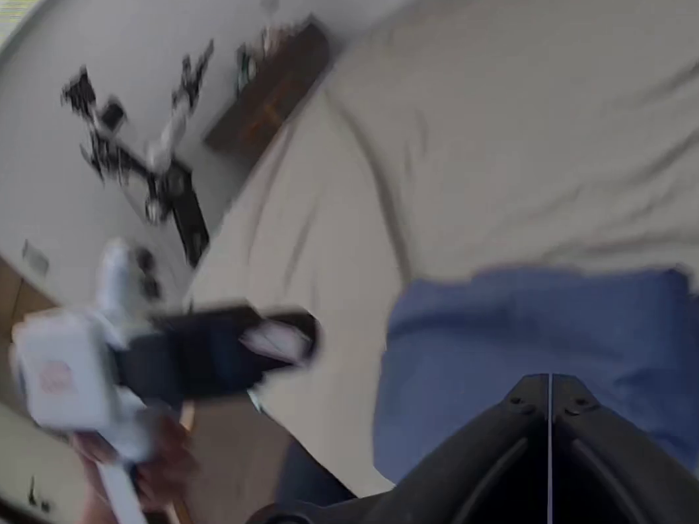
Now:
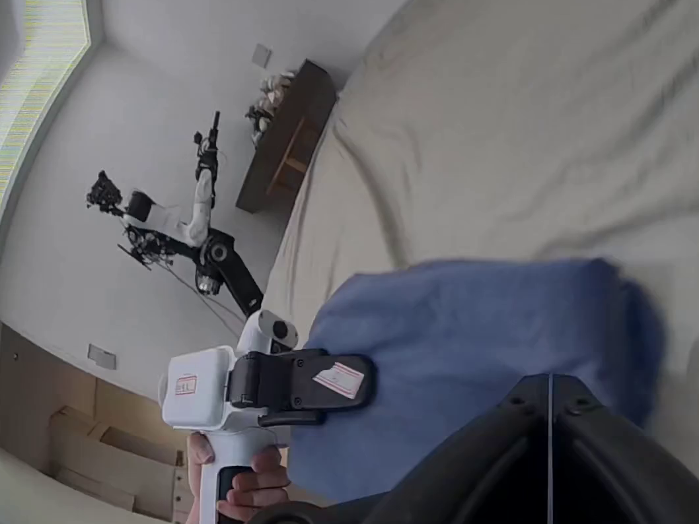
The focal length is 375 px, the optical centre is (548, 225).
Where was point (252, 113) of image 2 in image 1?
[242, 52]
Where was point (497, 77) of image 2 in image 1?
[521, 92]
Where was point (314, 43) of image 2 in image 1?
[323, 3]
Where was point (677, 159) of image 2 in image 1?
[680, 202]
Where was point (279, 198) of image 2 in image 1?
[248, 145]
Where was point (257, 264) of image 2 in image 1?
[209, 204]
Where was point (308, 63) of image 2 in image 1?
[311, 20]
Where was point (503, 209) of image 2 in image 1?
[513, 210]
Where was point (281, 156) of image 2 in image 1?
[261, 103]
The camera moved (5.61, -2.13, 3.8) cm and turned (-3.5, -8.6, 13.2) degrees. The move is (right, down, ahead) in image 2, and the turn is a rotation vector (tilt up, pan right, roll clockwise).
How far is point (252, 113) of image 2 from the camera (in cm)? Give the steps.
Same point in image 1: (242, 52)
Lens distortion: too large to triangulate
Depth by eye ≈ 186.5 cm
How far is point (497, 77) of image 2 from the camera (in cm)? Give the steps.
Same point in image 1: (521, 92)
Lens distortion: too large to triangulate
Depth by eye ≈ 44.8 cm
